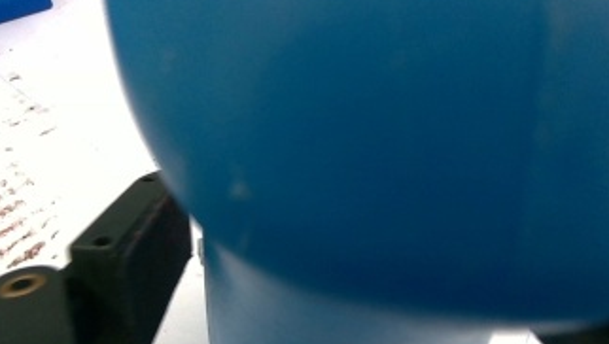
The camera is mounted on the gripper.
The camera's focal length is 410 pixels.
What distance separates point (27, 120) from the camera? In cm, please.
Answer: 25.6 centimetres.
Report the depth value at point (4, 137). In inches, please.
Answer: 9.5 inches.
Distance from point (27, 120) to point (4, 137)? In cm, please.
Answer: 1.9 centimetres.
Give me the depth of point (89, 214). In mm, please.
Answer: 202 millimetres.
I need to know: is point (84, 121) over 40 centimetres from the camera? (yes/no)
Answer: No.
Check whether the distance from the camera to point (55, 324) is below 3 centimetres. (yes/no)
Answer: No.
